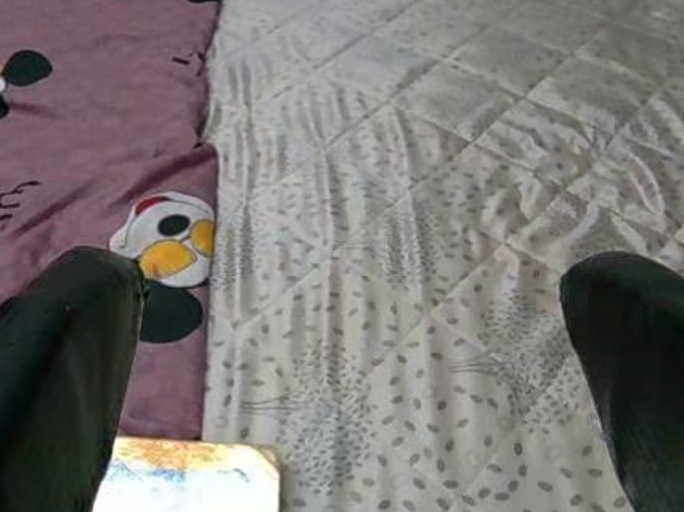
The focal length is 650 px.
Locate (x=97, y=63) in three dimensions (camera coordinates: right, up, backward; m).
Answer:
(-0.256, 0.201, -0.663)

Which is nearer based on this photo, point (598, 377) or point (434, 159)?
point (598, 377)

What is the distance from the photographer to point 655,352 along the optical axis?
0.269 ft

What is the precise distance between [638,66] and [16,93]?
24.93 inches

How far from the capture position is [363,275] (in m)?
0.510

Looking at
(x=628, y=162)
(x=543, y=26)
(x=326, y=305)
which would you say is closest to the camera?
(x=326, y=305)

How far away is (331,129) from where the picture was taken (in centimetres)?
62.3

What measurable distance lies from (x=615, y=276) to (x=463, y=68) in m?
0.630

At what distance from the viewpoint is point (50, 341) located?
0.226 feet

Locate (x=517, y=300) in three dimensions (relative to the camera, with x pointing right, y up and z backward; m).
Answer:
(0.129, -0.033, -0.494)

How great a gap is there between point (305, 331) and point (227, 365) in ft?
0.201

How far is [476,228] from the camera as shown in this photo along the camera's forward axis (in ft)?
1.776

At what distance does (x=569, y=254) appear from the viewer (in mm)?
525

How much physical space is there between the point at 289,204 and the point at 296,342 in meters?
0.138

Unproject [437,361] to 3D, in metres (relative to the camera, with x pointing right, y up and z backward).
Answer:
(0.066, -0.073, -0.462)

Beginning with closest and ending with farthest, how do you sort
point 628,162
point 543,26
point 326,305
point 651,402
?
1. point 651,402
2. point 326,305
3. point 628,162
4. point 543,26

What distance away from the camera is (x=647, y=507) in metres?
0.085

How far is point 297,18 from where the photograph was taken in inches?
29.57

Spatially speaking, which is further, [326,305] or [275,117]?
[275,117]

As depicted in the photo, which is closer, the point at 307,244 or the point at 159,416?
the point at 159,416

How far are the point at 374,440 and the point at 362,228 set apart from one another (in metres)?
0.182

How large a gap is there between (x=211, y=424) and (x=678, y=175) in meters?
0.445

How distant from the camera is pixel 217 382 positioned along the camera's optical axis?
0.451 m
